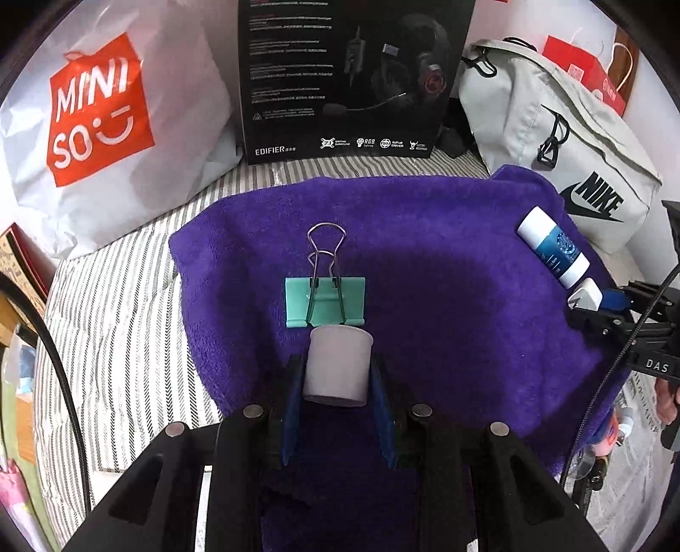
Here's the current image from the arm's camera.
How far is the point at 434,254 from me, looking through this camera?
0.175 m
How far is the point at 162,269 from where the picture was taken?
0.159 m
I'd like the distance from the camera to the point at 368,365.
0.111 m
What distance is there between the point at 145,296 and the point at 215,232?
0.077 m
